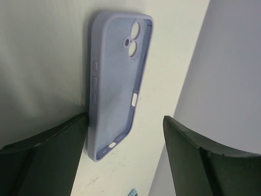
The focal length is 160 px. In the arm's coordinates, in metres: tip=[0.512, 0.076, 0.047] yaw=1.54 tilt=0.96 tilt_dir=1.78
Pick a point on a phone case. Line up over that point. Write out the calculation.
Phone case: at (116, 81)
Where the gripper would land: (104, 107)
Error right in the image: about 0.018 m
Error up in the image: about 0.022 m
Image right, in the arm's axes = (cos(yaw), sin(yaw)) = (cos(1.54), sin(1.54)) = (0.031, 1.000)
Image up, in the arm's axes = (-sin(yaw), cos(yaw)) = (-1.000, 0.031)
Move = error right * image right + error up * image up = 0.018 * (0.031, 1.000) + 0.022 * (-1.000, 0.031) = (-0.021, 0.019) m
New position = tip + move = (0.512, 0.076) + (-0.021, 0.019) = (0.491, 0.095) m
Distance to move = sqrt((-0.021)^2 + 0.019^2) = 0.028 m
Lined up already (within 0.02 m)? 0.028 >= 0.02, so no
